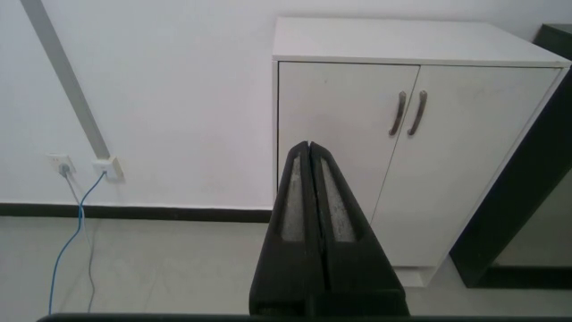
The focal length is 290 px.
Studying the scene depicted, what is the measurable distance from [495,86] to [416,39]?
0.162m

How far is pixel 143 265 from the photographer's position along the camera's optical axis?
102.1 centimetres

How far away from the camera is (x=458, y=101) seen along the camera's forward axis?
0.532 meters

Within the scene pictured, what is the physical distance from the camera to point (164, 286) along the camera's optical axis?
966mm

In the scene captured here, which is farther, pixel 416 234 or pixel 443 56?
pixel 416 234

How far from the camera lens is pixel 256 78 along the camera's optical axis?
79.1 centimetres

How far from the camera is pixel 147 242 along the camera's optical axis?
108.5 centimetres

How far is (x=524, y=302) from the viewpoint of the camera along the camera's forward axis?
0.965 metres

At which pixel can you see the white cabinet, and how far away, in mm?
(465,152), 606 mm

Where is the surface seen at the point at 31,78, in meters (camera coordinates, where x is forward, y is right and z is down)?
(0.793, -0.689, -0.234)

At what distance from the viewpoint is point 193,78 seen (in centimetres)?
79.1

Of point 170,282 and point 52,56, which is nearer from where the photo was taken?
point 52,56

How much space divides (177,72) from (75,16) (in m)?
0.254

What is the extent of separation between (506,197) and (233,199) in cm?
84.6

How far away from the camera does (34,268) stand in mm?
1006

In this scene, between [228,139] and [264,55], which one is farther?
[228,139]

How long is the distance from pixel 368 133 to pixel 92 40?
70.7 cm

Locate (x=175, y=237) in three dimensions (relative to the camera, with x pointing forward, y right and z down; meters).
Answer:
(1.101, -0.410, 0.274)
